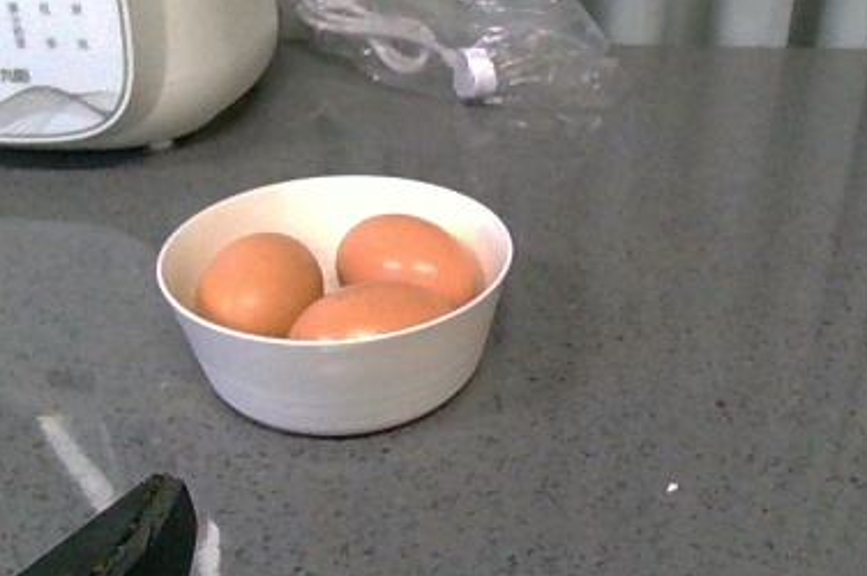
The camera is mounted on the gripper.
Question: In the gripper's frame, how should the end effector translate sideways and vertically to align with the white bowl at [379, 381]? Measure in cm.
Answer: left 3.8 centimeters, down 9.1 centimeters

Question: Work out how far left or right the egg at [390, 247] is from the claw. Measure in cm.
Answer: left 3.9 centimeters

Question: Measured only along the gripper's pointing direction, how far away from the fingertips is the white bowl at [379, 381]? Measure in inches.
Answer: 6.0 inches

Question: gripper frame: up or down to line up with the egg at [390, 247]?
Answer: down

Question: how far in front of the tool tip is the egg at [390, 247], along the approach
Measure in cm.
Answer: 21.6 centimeters

